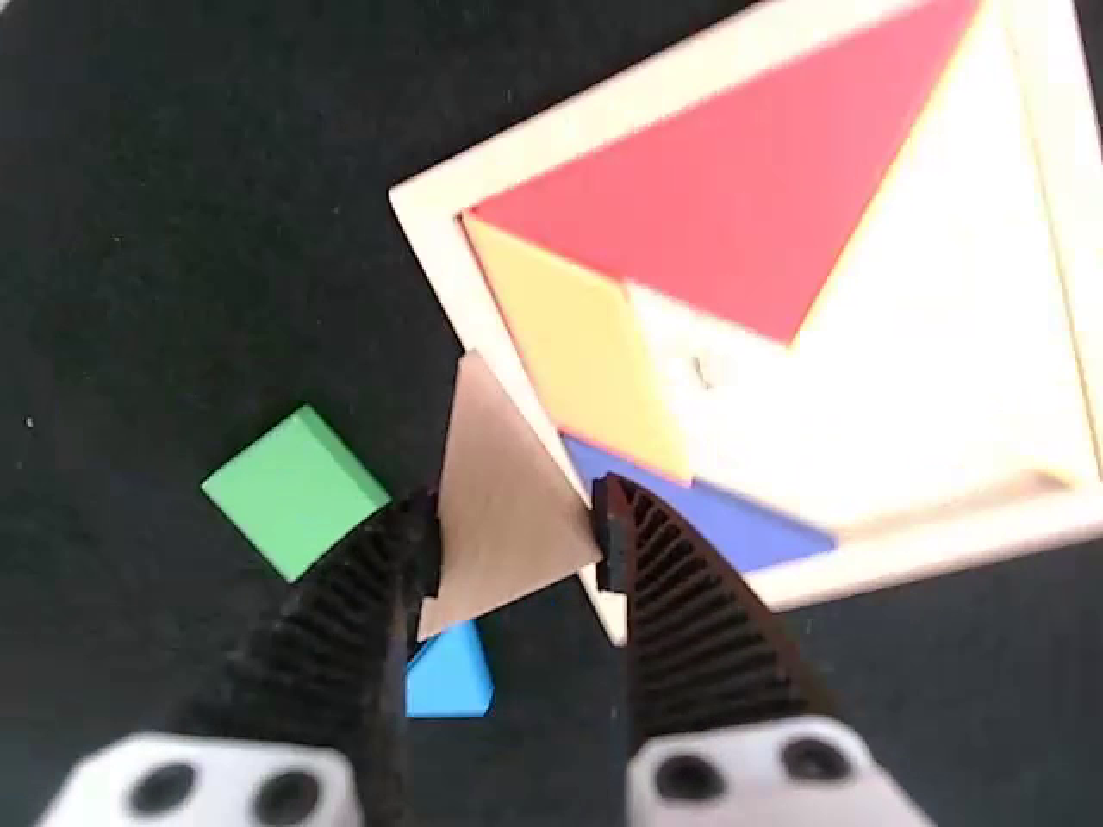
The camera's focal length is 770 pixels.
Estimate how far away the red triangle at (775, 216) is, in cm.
15.3
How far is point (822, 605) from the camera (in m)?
0.20
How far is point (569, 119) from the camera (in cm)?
15.0
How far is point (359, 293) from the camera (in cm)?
17.5
